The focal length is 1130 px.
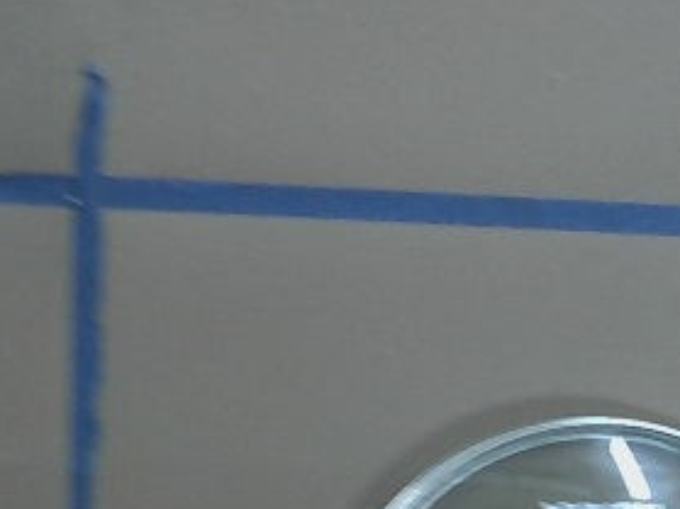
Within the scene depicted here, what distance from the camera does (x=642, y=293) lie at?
35.7 cm

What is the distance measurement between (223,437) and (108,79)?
0.11 m

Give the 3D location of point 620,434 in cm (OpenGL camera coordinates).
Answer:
(8.9, -5.7, -35.2)

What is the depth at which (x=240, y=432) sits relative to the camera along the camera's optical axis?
34.8 cm

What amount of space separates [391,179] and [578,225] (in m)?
0.06

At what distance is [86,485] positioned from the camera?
345 millimetres

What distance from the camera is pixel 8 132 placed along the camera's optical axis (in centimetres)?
35.2

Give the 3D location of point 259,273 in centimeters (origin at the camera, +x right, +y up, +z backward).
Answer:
(-2.5, -0.6, -35.2)

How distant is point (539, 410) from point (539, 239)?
5.4cm

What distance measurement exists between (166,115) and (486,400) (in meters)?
0.13

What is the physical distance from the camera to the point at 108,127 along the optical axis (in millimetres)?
353

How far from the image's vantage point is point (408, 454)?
350 millimetres

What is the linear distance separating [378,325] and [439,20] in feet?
0.32

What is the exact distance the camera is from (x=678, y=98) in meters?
0.36

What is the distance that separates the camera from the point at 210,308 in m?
0.35

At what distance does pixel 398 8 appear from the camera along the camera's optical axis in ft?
1.18

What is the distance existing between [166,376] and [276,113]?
87mm

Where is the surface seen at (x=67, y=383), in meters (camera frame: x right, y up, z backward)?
(-0.083, -0.039, -0.347)
